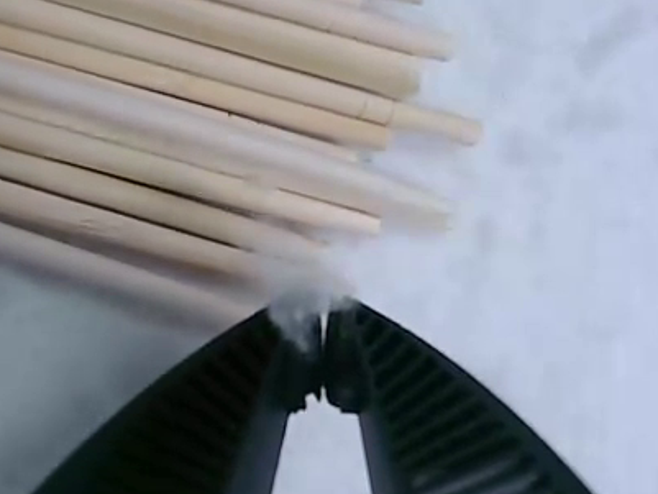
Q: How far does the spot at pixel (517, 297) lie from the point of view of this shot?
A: Around 6.2 inches
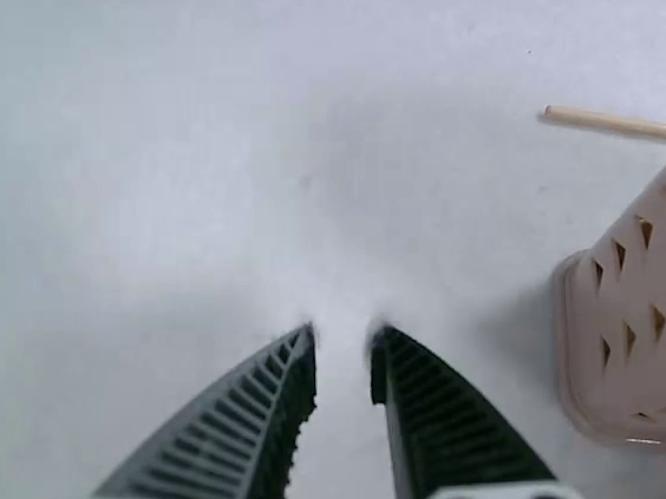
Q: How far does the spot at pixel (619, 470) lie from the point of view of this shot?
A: Around 7.5 inches
